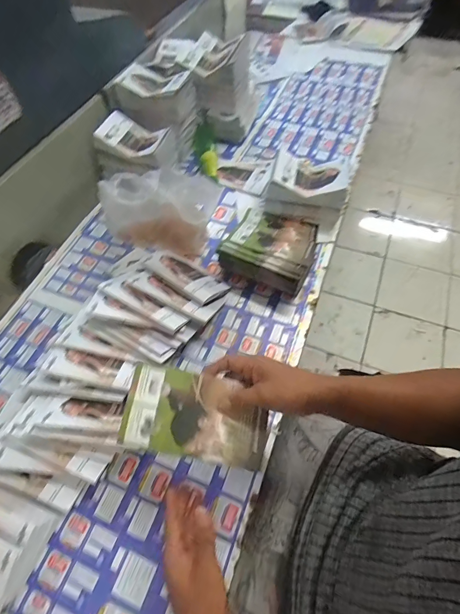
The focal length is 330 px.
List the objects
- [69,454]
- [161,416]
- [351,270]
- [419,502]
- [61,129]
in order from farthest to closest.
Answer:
[351,270] → [61,129] → [69,454] → [161,416] → [419,502]

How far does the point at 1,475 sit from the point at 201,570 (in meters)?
0.366

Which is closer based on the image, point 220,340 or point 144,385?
point 144,385

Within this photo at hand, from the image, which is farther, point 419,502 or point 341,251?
point 341,251

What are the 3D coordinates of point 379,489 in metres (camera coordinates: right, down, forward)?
(0.195, 0.238, 0.431)

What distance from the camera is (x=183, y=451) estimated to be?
1.290 feet

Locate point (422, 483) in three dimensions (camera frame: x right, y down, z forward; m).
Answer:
(0.181, 0.167, 0.312)

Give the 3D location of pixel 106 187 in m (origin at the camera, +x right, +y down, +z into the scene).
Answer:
(-0.212, -0.205, 0.566)

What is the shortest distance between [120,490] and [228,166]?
2.569 ft

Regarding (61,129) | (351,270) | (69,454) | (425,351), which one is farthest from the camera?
(351,270)

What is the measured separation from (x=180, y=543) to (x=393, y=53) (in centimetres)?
169.9

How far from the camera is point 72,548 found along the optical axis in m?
0.477

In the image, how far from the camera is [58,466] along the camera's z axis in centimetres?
50.1

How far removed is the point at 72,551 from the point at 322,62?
1737 millimetres

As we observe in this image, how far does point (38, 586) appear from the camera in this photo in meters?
0.457

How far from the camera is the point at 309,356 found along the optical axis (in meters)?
1.388

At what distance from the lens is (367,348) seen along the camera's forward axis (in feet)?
4.583

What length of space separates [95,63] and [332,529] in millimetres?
1085

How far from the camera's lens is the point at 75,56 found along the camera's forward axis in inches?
31.31

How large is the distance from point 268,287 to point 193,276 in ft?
0.523

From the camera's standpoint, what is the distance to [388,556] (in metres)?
0.307

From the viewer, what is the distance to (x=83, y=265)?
29.88 inches

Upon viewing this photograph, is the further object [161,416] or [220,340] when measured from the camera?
[220,340]
